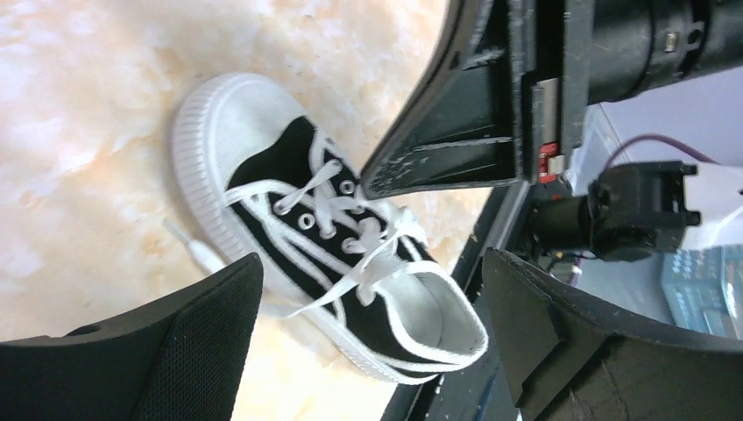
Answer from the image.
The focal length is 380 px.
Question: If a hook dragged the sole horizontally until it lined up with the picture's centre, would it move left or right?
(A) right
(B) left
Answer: A

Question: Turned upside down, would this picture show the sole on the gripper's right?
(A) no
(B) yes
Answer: B

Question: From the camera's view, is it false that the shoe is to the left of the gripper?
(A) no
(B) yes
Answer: A

